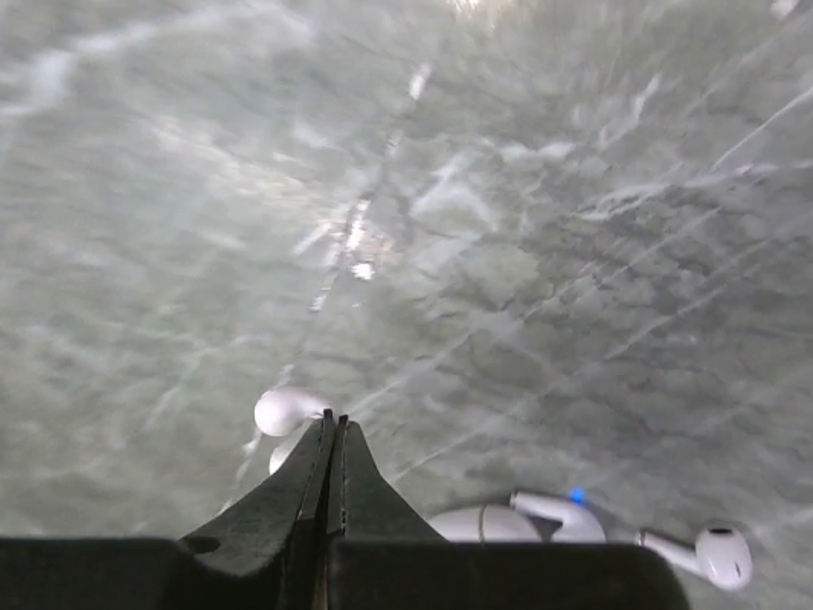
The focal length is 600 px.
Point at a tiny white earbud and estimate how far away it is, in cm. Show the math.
Pixel: (290, 409)
Endpoints: (275, 387), (298, 425)
Size in pixels = √((298 − 275)² + (425 − 387)²) = 44 px
Real size ≈ 1.2 cm
Distance from the camera = focal length × real size / size in pixels = 600 × 1.2 / 44 = 16.4 cm
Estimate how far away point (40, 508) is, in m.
0.283
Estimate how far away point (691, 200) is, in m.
0.155
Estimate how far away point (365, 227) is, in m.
0.184
